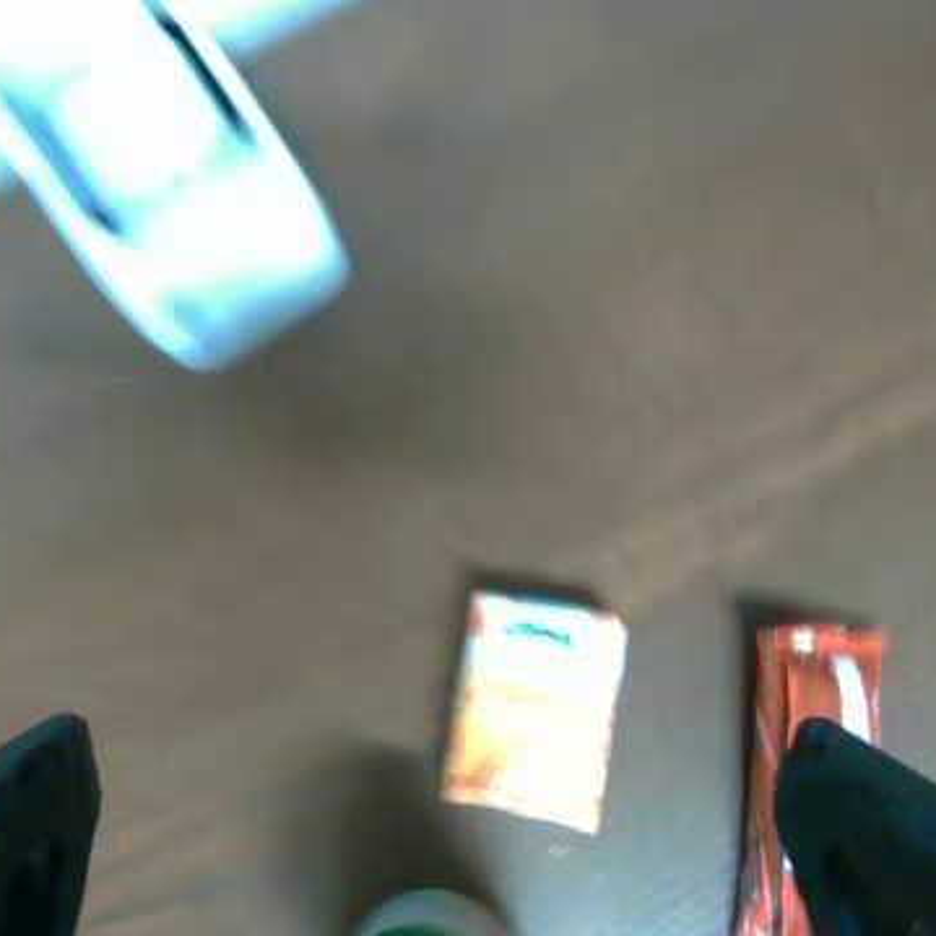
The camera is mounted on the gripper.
Query: Still short of the red-orange packet at (x=820, y=659) after the jaws advance 33 centimeters straight ahead?
Result: no
Query: Work out how far the gripper fingertips are from the orange-and-white wrapper at (x=531, y=739).
Result: 20.3 centimeters
Query: sideways offset the red-orange packet at (x=820, y=659) vs gripper
Result: right: 13.5 centimeters
